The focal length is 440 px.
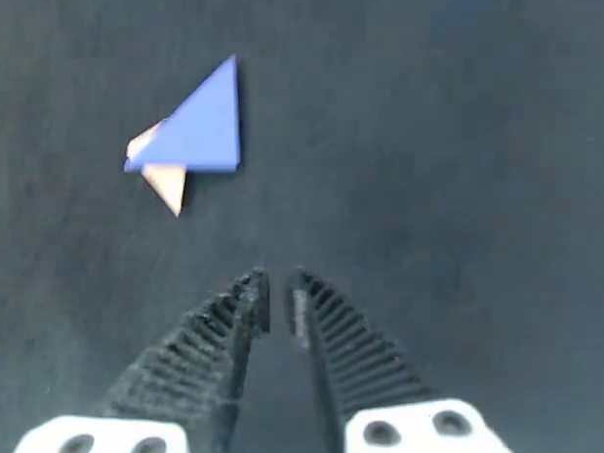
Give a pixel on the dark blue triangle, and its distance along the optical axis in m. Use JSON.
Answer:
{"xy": [203, 127], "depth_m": 0.196}

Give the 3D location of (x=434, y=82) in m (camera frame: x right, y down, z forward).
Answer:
(0.066, -0.071, 0.220)

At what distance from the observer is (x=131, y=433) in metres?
0.072

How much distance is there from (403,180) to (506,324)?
96 mm

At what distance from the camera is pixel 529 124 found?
0.759 feet

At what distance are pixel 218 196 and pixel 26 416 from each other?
0.417 feet

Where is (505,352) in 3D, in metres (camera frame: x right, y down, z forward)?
(0.108, 0.067, 0.237)

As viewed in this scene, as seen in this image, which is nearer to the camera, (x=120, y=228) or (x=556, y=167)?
(x=120, y=228)

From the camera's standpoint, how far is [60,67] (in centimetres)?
18.8

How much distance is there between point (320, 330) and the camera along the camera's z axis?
0.102 metres

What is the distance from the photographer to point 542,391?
0.798 ft

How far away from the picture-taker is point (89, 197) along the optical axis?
7.59 inches

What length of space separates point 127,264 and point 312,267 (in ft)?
0.278

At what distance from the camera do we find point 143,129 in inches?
7.70

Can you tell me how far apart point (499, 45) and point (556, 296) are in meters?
0.135

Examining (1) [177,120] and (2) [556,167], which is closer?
(1) [177,120]

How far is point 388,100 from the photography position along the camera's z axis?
217 mm
